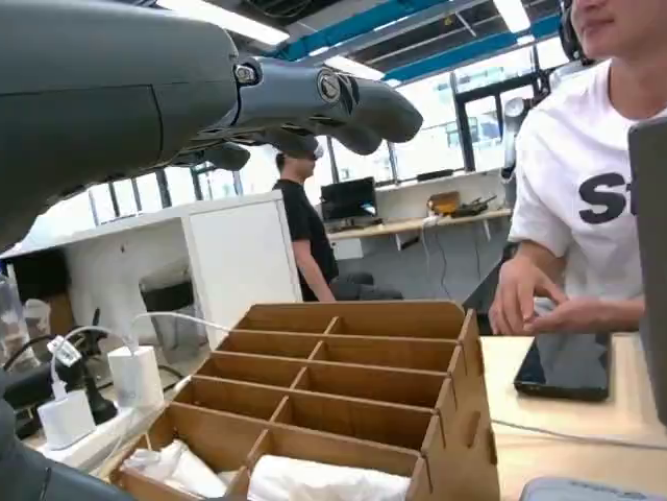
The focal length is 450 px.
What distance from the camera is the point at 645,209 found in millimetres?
269

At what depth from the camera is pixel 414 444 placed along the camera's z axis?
235mm

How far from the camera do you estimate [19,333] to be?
2.519ft

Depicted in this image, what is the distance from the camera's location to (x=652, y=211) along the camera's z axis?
0.268m
